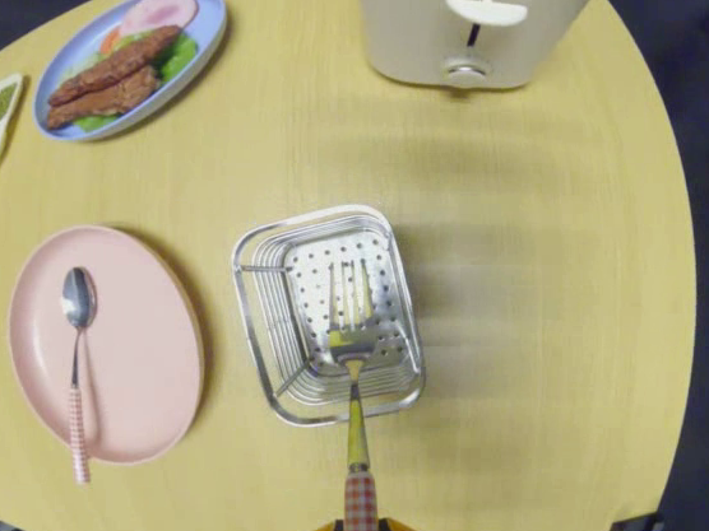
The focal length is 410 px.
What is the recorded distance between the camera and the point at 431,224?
0.873 feet

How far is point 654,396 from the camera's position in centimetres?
23.9

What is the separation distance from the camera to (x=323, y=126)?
11.01 inches

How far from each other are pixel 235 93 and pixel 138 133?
8.8cm

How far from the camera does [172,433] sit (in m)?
0.25

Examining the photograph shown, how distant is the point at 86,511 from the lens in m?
0.27

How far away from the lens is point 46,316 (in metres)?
0.28

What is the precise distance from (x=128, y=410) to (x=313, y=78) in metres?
0.33

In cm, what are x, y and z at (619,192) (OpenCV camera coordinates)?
(19.6, -7.4, 26.1)

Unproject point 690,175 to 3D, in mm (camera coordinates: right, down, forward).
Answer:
(280, -110, 255)

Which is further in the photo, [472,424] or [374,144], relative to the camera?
[374,144]

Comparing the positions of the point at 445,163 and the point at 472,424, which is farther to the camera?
the point at 445,163

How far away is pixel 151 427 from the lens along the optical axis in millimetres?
263

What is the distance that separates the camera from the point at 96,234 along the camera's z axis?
0.26m

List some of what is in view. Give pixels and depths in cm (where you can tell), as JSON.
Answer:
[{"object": "wire cutlery holder", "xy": [276, 349]}, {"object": "pink plate", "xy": [148, 349], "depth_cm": 27.2}, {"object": "fork", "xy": [355, 387]}, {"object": "spoon", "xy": [78, 298], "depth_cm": 26.8}]

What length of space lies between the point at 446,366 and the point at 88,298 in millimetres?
274

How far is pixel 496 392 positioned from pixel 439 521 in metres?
0.12
